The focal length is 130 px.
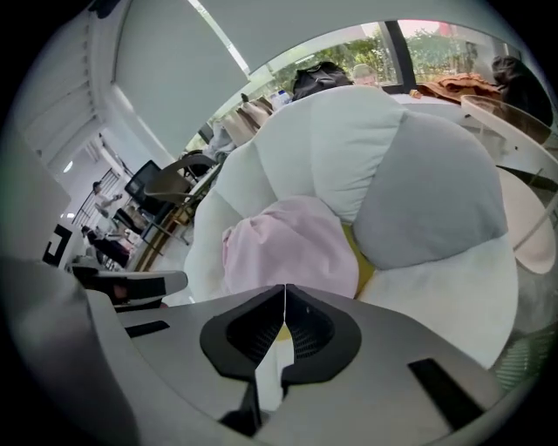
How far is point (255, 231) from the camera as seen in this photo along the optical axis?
9.80 inches

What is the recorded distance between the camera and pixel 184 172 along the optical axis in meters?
1.145

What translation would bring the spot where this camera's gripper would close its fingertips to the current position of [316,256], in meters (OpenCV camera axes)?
(0.071, 0.012, 0.144)

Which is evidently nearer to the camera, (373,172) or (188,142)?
(373,172)

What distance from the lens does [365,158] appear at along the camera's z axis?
0.234 metres

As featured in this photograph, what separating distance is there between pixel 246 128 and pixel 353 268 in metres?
0.861

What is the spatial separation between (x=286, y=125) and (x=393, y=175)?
31.5 centimetres

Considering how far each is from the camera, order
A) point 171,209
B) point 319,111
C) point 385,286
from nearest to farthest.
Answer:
1. point 385,286
2. point 319,111
3. point 171,209

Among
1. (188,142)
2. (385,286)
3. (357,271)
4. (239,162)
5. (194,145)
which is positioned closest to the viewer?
(385,286)

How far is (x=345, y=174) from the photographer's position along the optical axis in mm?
276

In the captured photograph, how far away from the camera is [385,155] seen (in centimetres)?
20.8

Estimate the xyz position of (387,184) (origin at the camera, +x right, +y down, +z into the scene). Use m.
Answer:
(0.201, -0.077, 0.213)

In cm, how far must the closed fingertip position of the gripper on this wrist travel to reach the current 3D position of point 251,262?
15.4

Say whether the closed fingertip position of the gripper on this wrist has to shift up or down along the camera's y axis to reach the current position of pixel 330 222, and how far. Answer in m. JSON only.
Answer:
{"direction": "up", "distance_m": 0.055}

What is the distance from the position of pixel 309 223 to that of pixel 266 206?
218mm

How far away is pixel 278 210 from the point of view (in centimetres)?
30.4

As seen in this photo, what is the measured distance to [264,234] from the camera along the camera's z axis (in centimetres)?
23.9

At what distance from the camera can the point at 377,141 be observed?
0.209 meters

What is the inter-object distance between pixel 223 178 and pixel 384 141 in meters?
0.524

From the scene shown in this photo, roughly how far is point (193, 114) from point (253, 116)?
2.433 feet

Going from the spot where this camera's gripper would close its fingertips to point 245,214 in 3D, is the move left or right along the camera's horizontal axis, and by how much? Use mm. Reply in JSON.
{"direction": "left", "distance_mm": 139}

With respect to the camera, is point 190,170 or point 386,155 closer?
point 386,155

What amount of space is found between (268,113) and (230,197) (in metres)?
0.617

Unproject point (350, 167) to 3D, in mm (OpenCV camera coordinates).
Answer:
(148, -124, 262)

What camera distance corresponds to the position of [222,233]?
0.403 m

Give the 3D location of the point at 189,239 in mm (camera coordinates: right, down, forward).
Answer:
(-1200, 210, 1458)

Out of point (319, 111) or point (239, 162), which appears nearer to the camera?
point (319, 111)
